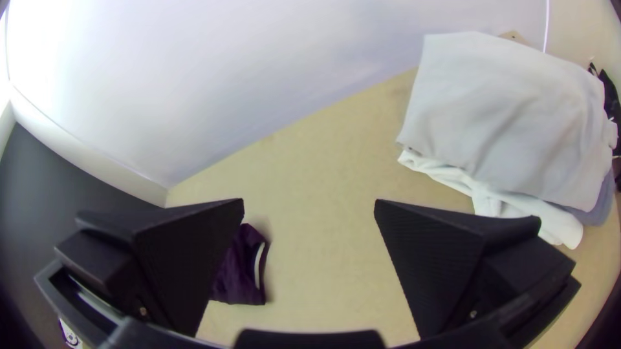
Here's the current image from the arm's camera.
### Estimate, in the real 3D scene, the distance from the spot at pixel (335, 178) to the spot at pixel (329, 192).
26 mm.

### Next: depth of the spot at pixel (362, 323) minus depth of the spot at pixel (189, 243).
166 mm.

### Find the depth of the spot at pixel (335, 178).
365 mm.

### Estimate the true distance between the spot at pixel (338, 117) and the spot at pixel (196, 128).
507 mm.

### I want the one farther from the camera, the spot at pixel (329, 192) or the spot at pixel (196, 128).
The spot at pixel (196, 128).

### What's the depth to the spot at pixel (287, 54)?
476 mm.

